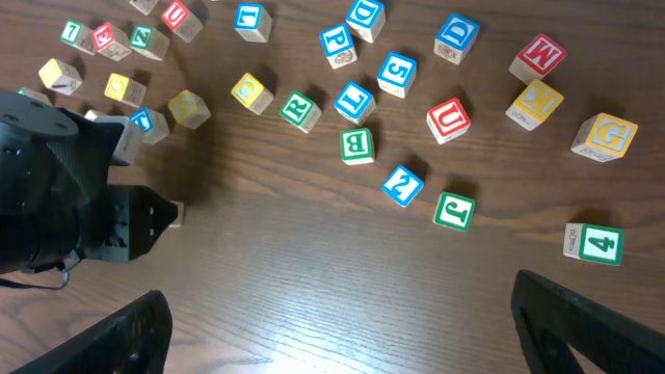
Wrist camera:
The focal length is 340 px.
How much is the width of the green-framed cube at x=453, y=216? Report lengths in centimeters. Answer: 3.1 cm.
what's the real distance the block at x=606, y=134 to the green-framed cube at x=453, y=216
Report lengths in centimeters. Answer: 14.3 cm.
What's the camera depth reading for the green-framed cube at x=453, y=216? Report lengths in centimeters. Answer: 30.5 cm.
